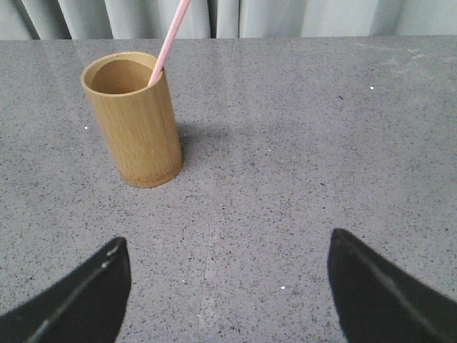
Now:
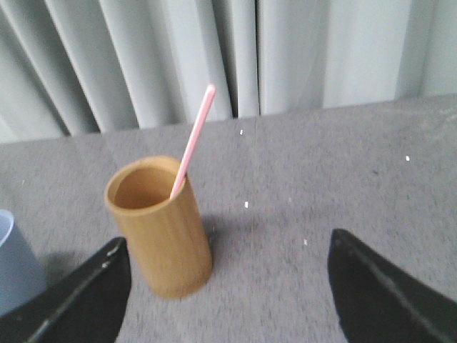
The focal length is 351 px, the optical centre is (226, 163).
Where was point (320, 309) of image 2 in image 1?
[276, 202]
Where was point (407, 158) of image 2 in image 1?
[371, 87]
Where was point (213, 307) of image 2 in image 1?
[180, 196]
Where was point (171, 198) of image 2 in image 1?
[149, 86]
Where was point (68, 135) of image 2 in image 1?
[36, 39]
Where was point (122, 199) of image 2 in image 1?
[98, 85]
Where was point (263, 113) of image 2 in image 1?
[242, 37]
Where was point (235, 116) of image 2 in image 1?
[213, 37]
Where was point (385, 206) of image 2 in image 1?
[344, 126]
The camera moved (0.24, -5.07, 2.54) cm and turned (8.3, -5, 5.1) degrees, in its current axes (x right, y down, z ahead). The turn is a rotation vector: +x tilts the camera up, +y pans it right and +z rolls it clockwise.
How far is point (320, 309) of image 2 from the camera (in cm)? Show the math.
In image 1: (276, 202)
Lens distortion: small
With the camera's turn undone = (276, 202) rotated by (-8.3, 5, -5.1) degrees = (315, 250)
Parallax in y = 250 - 309 = -59 px
Pixels from centre = 250 - 163 = 87 px
Depth = (focal length × move down - pixels from centre × move ahead) / parallax = (351 × (-5.07) - 87 × 2.54) / (-59) = (-1779.57 - 220.98) / (-59) = -2000.55 / (-59) = 33.9 cm
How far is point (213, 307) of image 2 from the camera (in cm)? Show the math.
In image 1: (180, 196)
Lens distortion: small
With the camera's turn undone = (180, 196) rotated by (-8.3, 5, -5.1) degrees = (216, 251)
Parallax in y = 251 - 307 = -56 px
Pixels from centre = 251 - 163 = 88 px
Depth = (focal length × move down - pixels from centre × move ahead) / parallax = (351 × (-5.07) - 88 × 2.54) / (-56) = (-1779.57 - 223.52) / (-56) = -2003.09 / (-56) = 35.8 cm
